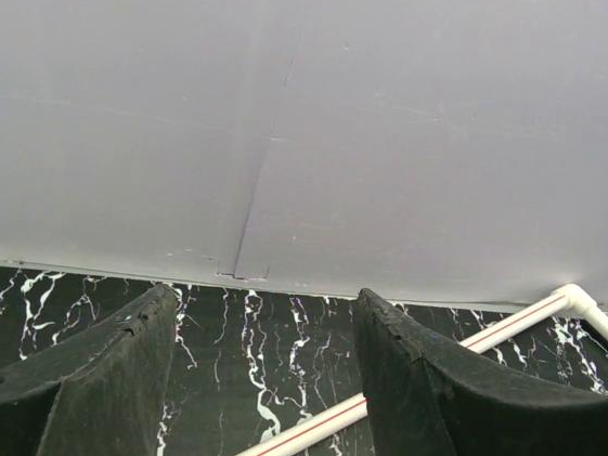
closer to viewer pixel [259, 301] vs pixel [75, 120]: Pixel [75, 120].
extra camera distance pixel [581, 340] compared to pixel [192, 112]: 10.2 in.
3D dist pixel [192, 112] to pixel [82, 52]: 4.3 in.
